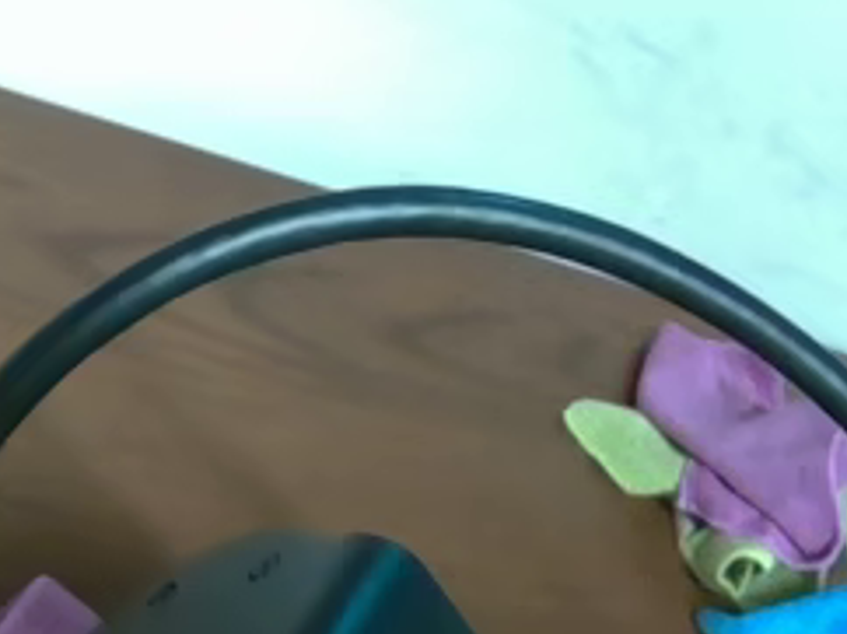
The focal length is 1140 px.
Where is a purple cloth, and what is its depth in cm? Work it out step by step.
Location: (775, 464)
Endpoints: (638, 393), (842, 494)
Size in pixels = sqrt((842 - 638)^2 + (494 - 393)^2) = 228 px
Physical size: about 14.2 cm
Depth = focal length * physical size / size in pixels = 1140 * 14.2 / 228 = 71.0 cm
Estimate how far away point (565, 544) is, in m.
0.64
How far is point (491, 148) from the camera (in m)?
0.72
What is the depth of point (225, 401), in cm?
56.3
